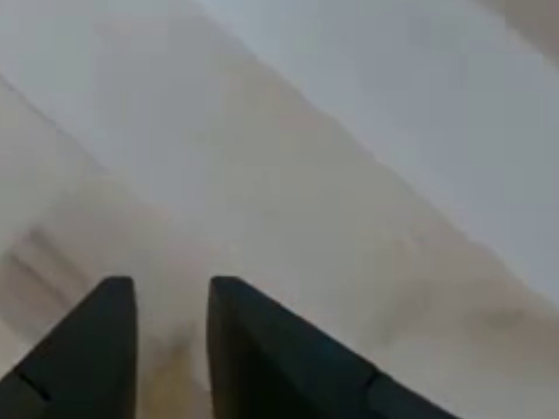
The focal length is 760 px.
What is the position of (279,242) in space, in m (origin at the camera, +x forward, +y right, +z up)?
(0.185, -0.001, -0.008)

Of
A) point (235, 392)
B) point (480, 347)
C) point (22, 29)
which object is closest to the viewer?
point (235, 392)

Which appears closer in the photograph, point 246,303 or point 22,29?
point 246,303

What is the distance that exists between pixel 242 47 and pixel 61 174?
52 millimetres

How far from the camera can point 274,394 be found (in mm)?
77

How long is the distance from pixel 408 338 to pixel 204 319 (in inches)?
1.89

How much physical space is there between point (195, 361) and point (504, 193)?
0.271ft

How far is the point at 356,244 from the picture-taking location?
0.188 metres

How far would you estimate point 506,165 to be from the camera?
0.193 metres

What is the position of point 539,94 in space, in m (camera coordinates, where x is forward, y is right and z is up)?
(0.194, 0.059, 0.027)

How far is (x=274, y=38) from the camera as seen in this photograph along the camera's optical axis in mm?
183

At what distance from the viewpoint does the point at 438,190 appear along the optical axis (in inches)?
7.51

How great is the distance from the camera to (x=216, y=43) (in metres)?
0.180

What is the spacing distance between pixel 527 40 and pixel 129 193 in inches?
3.93

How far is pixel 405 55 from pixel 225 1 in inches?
1.74

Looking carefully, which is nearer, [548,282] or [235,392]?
[235,392]

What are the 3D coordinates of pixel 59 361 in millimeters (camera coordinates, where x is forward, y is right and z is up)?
(75, -22, -15)

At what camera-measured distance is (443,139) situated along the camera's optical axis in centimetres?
19.0

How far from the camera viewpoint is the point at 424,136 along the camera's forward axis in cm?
19.0

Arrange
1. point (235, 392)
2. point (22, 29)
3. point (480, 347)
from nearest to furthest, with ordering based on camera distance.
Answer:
point (235, 392)
point (22, 29)
point (480, 347)

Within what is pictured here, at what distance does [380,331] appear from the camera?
19.0 centimetres

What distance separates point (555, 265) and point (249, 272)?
0.071 m
